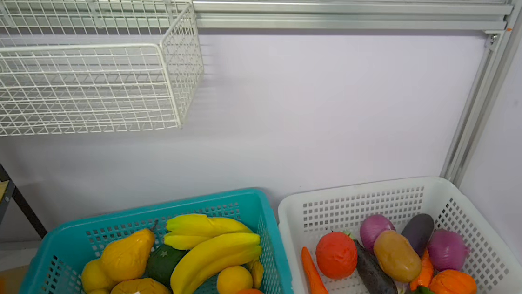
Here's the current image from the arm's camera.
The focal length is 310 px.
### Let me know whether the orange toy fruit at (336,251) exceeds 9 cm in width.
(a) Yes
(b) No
(b) No

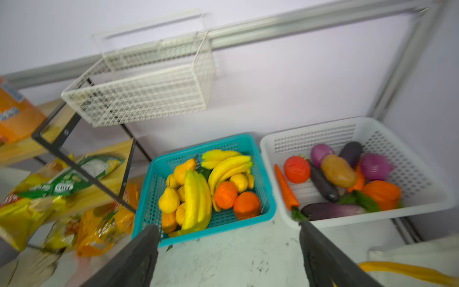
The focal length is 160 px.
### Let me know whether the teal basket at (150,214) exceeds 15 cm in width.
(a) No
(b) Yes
(b) Yes

